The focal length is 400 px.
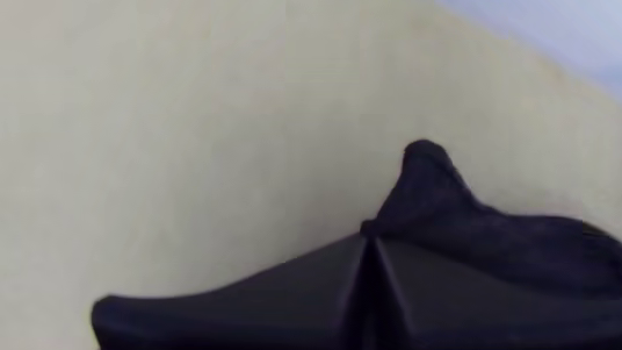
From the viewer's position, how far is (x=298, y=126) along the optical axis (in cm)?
25.9

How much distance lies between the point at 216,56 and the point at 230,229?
0.111m

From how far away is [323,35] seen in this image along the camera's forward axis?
281 millimetres

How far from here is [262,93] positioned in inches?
10.07

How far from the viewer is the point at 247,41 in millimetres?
261

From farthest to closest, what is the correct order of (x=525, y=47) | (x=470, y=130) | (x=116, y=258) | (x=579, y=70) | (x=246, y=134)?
1. (x=579, y=70)
2. (x=525, y=47)
3. (x=470, y=130)
4. (x=246, y=134)
5. (x=116, y=258)

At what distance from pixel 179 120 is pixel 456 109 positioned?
0.213m

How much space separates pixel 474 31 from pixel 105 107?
319 mm

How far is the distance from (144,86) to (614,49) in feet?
1.859

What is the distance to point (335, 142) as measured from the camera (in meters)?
0.265

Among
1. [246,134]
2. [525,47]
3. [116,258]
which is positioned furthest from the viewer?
[525,47]

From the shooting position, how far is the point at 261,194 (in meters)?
0.242

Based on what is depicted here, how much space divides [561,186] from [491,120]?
0.344 ft

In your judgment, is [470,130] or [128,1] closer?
[128,1]

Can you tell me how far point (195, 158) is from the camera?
23.3 centimetres

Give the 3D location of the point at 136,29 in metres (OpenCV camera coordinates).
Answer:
(-0.119, -0.092, 0.236)

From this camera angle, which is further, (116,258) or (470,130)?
(470,130)

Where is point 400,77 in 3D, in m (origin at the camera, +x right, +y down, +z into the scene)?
(0.068, -0.075, 0.295)

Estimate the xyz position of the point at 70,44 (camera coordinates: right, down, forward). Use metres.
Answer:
(-0.162, -0.079, 0.219)

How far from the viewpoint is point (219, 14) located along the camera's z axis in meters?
0.258

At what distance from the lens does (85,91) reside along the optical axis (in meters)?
0.218

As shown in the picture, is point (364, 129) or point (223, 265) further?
point (364, 129)

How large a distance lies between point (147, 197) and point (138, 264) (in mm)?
39
